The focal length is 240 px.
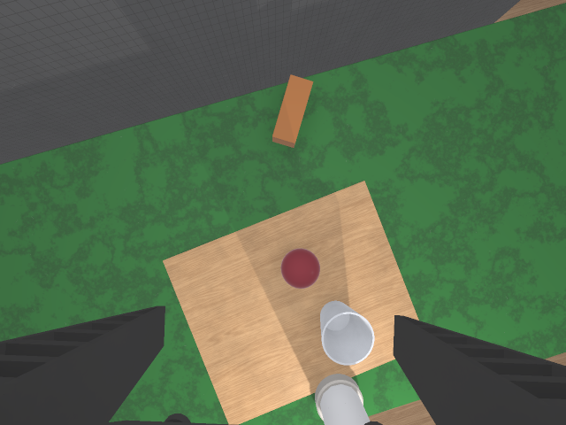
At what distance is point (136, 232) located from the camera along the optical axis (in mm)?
465

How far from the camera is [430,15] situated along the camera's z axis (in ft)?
2.235

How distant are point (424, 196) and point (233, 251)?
38.7 centimetres

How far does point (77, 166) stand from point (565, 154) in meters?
0.955

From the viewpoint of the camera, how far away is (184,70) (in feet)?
1.985

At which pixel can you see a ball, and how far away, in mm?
(300, 268), 403 mm

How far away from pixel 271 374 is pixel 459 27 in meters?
1.137

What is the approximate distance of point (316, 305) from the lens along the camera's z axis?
1.556 ft

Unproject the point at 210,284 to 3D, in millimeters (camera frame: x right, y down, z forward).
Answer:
(-140, 138, 468)

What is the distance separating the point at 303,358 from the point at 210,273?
0.244 m

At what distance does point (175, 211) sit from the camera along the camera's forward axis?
18.36 inches

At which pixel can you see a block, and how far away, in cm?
[292, 111], 43.8 cm

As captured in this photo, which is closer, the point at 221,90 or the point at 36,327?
the point at 36,327

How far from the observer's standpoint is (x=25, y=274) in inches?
18.07

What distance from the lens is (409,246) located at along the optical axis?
0.480 meters

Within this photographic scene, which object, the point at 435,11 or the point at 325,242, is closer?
the point at 325,242

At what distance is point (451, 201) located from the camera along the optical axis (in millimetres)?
482

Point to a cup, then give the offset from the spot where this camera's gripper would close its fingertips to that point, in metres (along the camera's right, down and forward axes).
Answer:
[345,334], offset (0.118, 0.176, 0.349)

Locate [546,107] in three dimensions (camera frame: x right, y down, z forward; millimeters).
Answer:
(525, -209, 486)

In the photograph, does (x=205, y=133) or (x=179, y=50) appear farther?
(x=179, y=50)
